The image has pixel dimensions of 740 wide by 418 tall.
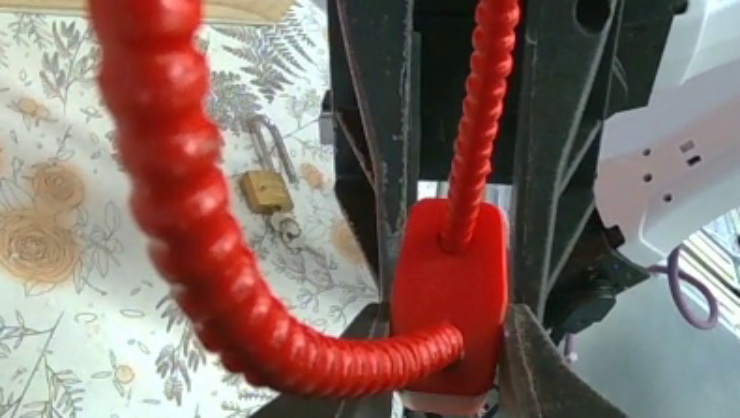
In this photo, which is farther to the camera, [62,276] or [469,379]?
[62,276]

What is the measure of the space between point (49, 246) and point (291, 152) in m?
0.202

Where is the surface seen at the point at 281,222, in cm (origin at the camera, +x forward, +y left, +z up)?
(53.5, 5.5, -0.9)

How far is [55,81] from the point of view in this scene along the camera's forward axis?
1.577 ft

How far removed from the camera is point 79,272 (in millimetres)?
422

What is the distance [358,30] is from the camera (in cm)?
18.2

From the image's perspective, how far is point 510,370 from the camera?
0.110 meters

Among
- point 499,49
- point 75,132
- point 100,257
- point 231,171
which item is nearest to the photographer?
point 499,49

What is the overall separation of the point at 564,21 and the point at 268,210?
1.219 feet

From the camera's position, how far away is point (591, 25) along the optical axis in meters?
0.178

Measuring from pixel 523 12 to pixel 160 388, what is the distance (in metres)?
0.301

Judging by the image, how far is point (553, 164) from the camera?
0.171 metres

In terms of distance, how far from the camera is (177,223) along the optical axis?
0.063m

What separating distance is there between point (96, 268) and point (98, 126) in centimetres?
9.6

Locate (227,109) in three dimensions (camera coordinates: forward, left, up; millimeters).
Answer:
(564, 95, 68)

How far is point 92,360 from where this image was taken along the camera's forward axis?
401 mm

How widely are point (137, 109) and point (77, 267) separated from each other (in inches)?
15.27

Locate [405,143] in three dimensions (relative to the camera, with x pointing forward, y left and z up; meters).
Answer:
(0.179, -0.008, 0.014)

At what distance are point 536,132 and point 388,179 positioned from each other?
34 mm

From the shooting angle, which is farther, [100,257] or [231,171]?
[231,171]

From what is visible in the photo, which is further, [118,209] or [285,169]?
[285,169]

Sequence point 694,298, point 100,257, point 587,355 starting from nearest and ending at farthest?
point 100,257 < point 587,355 < point 694,298

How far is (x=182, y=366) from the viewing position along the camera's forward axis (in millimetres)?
429
